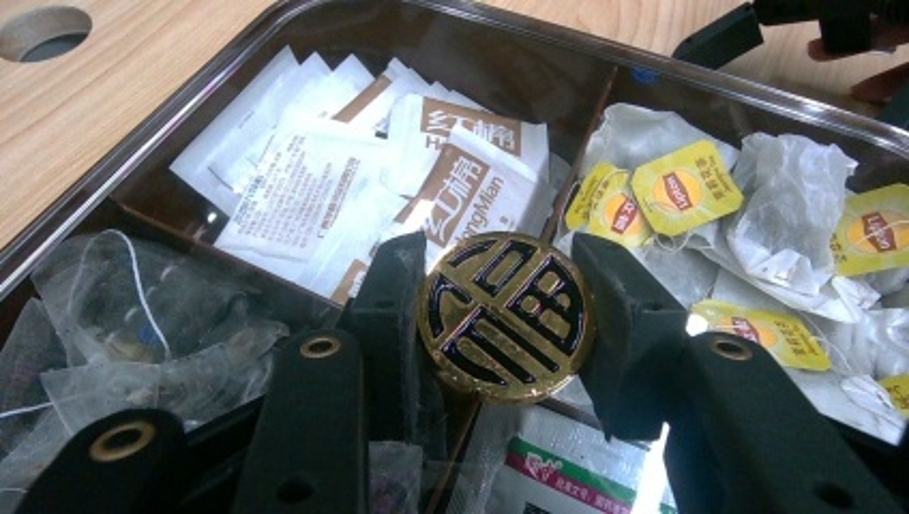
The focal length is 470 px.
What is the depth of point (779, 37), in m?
0.269
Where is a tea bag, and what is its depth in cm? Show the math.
Location: (794, 172)
Edges: (772, 281), (801, 138)
Size in the image = √((801 - 772)² + (281 - 138)²) = 146 px
Real size ≈ 4.7 cm
Distance from the camera = focal length · real size / size in the image = 470 · 4.7 / 146 = 15.1 cm
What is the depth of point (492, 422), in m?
0.119
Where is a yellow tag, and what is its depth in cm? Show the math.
Location: (682, 187)
Edges: (641, 208), (727, 171)
Size in the image = √((727 - 641)² + (208 - 171)²) = 94 px
Real size ≈ 3.2 cm
Distance from the camera = focal length · real size / size in the image = 470 · 3.2 / 94 = 16.0 cm
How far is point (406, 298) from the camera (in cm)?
8.0
